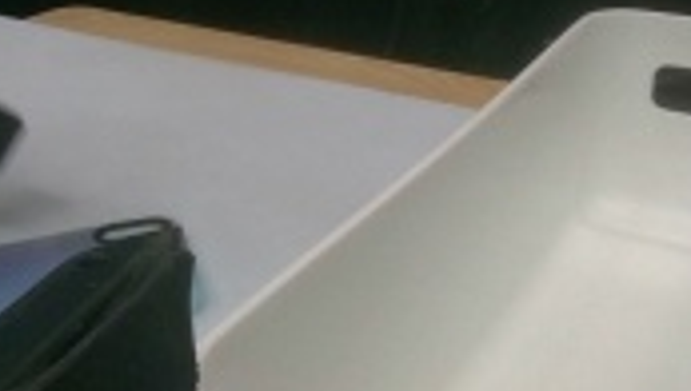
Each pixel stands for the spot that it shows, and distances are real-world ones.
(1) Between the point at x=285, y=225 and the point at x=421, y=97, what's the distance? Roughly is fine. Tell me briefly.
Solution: I'd say 163 mm.
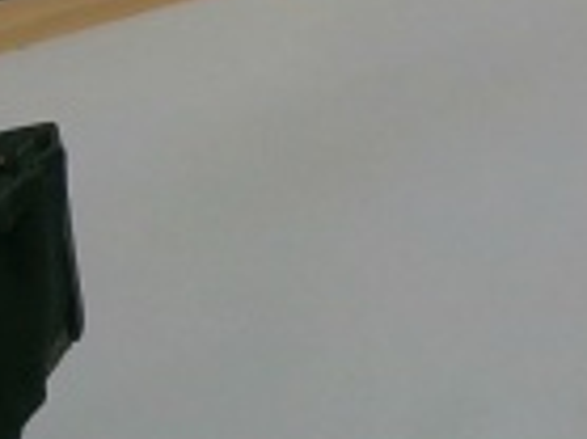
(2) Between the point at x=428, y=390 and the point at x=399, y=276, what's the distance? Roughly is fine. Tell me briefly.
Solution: I'd say 45 mm.
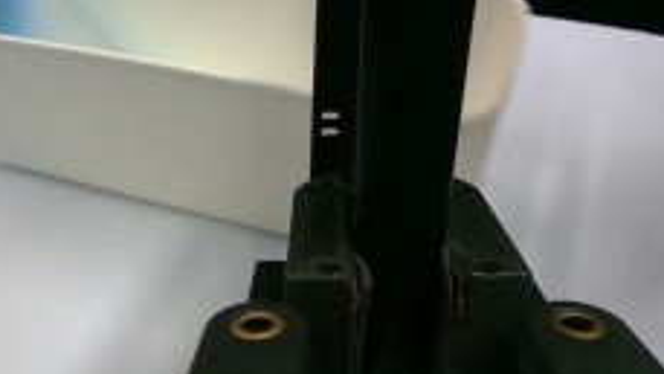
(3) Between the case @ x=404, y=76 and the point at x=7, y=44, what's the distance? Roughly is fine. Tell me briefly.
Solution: I'd say 247 mm.
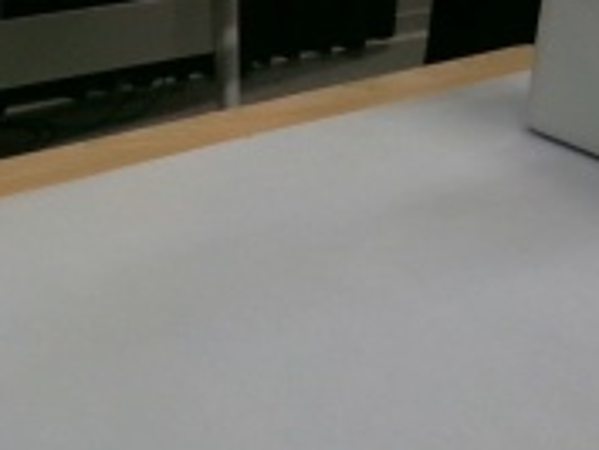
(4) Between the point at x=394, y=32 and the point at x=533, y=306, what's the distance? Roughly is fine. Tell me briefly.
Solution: I'd say 2608 mm.
